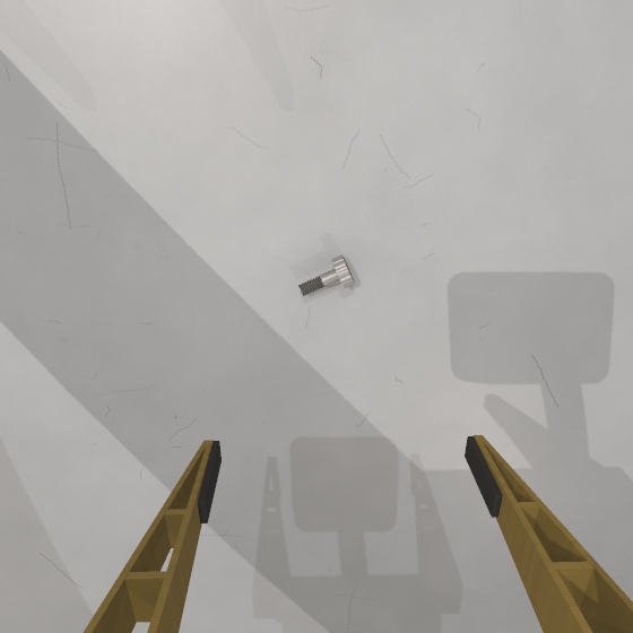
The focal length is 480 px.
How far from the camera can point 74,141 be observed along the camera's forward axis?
20.1 centimetres

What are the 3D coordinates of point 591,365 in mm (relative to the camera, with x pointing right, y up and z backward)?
(141, -25, -249)

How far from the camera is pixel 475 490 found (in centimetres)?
27.9

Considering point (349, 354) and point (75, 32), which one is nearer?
point (75, 32)

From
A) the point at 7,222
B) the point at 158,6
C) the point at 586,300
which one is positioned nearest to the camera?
the point at 158,6

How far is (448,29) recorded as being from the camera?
189 mm

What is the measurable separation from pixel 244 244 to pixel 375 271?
62 millimetres

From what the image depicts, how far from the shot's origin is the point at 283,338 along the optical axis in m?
0.24

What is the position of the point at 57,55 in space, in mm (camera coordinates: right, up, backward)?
(-101, 102, -189)

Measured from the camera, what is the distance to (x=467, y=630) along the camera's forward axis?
1.072 ft

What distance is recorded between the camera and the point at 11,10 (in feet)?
0.60

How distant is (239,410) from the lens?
25.5 cm

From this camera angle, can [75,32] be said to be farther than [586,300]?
No

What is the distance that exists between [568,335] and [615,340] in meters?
0.03

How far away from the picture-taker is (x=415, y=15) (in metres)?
0.19

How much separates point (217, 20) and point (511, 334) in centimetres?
19.0

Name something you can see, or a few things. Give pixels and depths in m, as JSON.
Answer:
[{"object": "bolt", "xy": [329, 277], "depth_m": 0.217}]

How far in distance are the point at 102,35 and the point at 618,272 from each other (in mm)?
246
